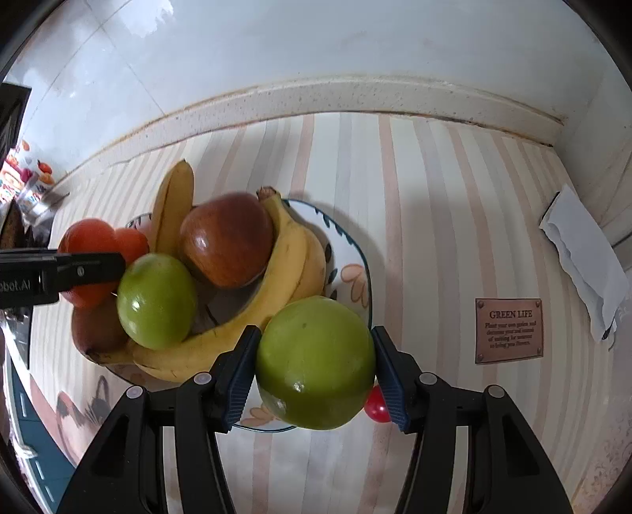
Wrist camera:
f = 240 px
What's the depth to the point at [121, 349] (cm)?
13.8 centimetres
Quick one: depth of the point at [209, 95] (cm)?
22.6 centimetres
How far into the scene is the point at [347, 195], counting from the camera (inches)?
7.8 inches
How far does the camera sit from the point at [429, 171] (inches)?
7.6 inches
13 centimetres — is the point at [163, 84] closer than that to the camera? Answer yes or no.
No
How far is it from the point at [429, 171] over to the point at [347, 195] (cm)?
8.3 centimetres
